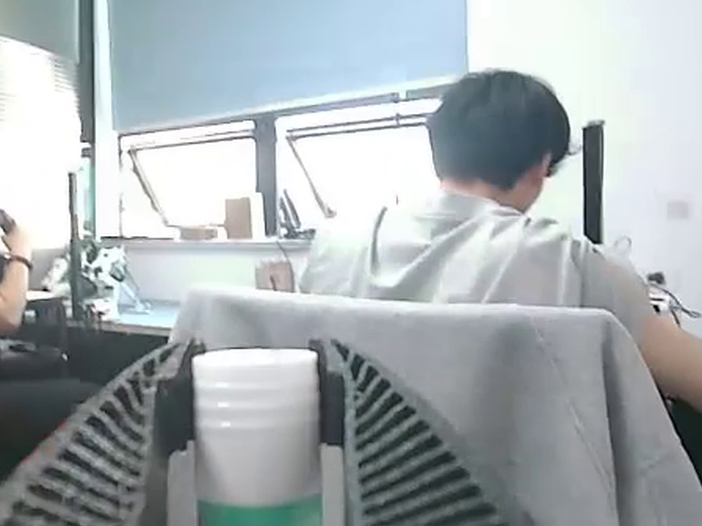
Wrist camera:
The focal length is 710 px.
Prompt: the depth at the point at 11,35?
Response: 298.1 cm.

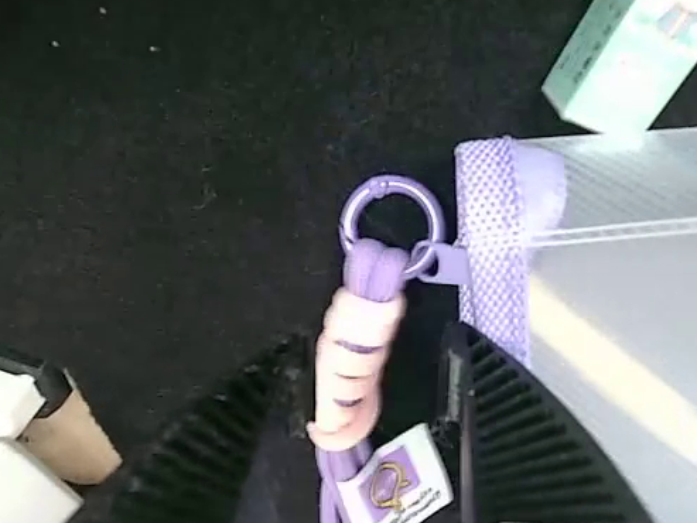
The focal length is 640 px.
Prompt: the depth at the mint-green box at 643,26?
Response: 11.5 cm.

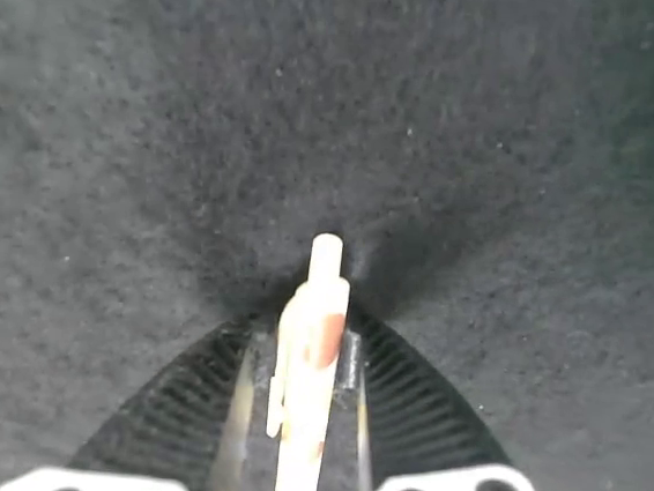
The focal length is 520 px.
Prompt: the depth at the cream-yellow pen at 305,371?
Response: 12.0 cm.

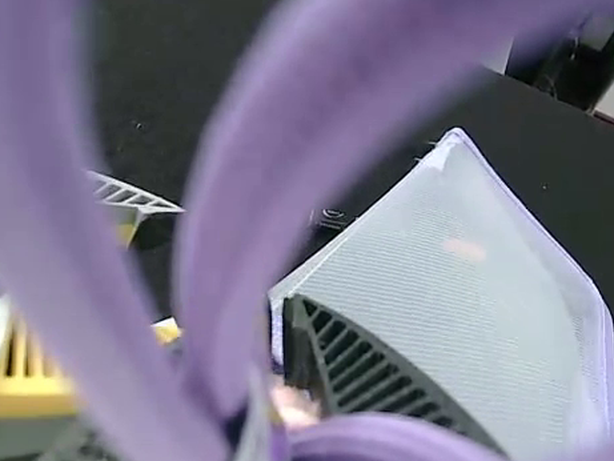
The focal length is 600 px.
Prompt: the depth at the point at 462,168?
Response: 35.3 cm.

